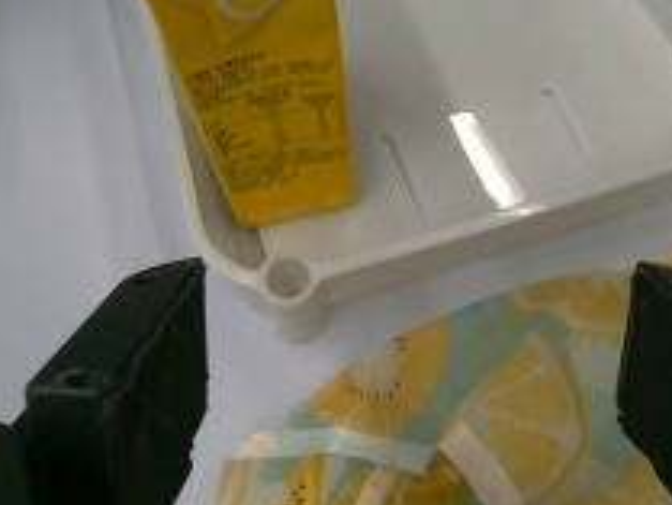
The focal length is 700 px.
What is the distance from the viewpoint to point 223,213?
0.734 ft

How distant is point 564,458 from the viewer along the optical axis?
143 millimetres

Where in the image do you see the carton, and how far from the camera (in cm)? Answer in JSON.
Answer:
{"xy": [252, 46], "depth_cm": 16.7}

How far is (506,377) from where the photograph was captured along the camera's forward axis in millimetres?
149

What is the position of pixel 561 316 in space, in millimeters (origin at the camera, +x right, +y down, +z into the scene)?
(51, 15, 159)

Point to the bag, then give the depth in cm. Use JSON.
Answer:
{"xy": [535, 413], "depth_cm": 14.4}

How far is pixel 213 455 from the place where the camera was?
21.2 cm

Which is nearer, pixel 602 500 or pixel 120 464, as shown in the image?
pixel 120 464

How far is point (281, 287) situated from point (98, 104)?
5.02 inches

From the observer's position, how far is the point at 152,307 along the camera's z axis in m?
0.084

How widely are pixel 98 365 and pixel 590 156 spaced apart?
0.713 ft

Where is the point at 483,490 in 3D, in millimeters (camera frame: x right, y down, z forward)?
(30, 48, 139)

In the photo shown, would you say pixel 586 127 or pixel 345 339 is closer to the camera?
pixel 345 339

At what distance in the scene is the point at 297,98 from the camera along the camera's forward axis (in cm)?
18.7

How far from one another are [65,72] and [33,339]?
0.113 meters

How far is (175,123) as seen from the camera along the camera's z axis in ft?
0.724

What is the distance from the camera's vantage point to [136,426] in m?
0.072

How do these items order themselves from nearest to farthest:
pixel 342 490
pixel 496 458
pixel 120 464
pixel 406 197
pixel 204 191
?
pixel 120 464
pixel 496 458
pixel 342 490
pixel 204 191
pixel 406 197

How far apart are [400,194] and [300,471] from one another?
0.333ft
